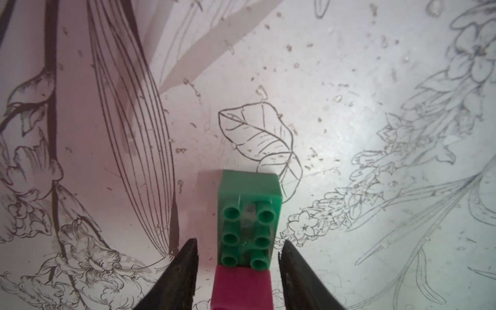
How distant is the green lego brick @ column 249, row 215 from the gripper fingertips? about 0.9 inches
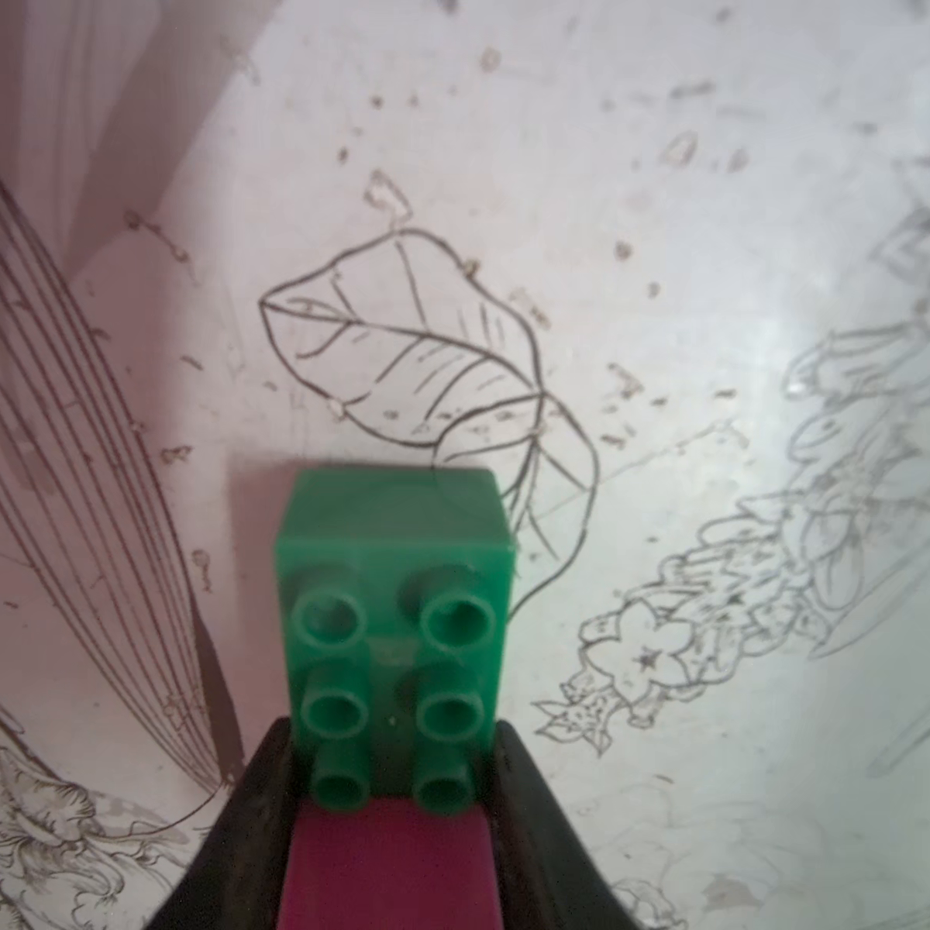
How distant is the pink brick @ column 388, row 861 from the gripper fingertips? about 0.6 inches
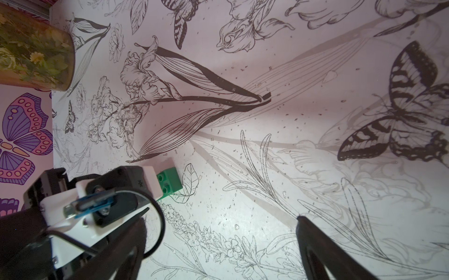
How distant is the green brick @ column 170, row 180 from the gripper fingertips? about 5.5 inches
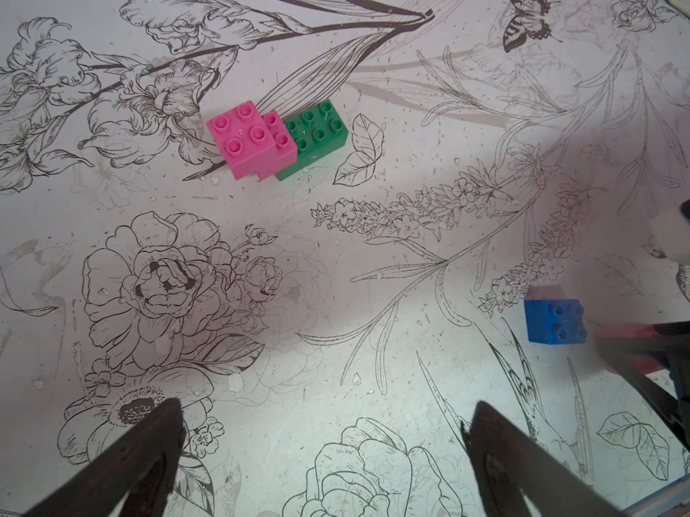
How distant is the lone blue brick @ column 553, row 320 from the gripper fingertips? about 8.4 inches
